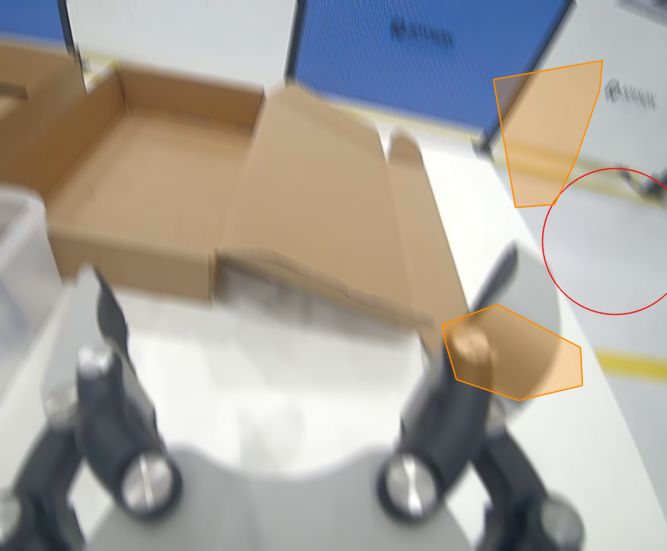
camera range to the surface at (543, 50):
2.04m.
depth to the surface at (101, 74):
2.01m.
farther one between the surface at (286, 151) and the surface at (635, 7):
The surface at (635, 7).
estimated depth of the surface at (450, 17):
1.93m.
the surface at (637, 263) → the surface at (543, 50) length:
1.31m.
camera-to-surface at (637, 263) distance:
1.99m.
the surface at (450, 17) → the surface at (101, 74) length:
2.21m.
